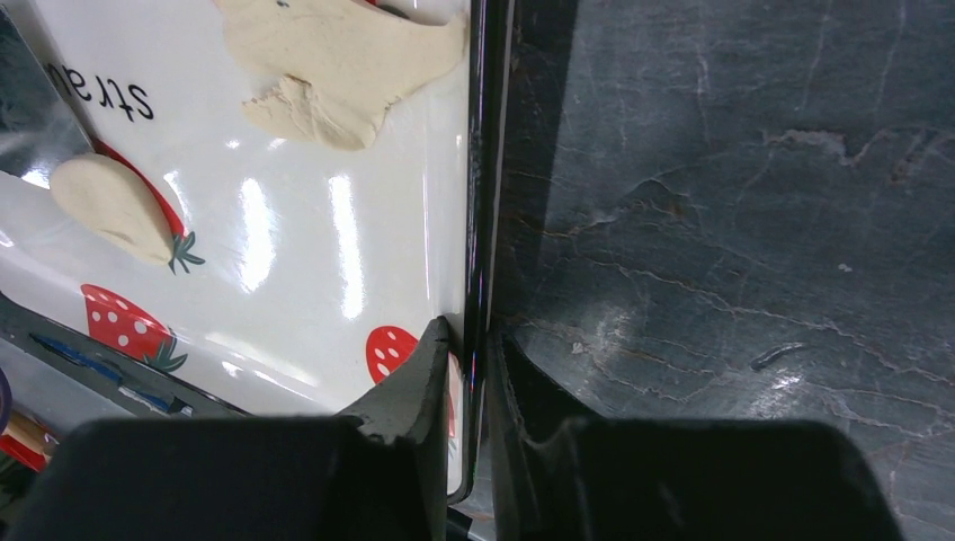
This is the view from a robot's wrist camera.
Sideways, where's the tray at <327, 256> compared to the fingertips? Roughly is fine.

5 centimetres left

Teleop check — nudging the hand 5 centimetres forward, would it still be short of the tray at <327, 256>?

No

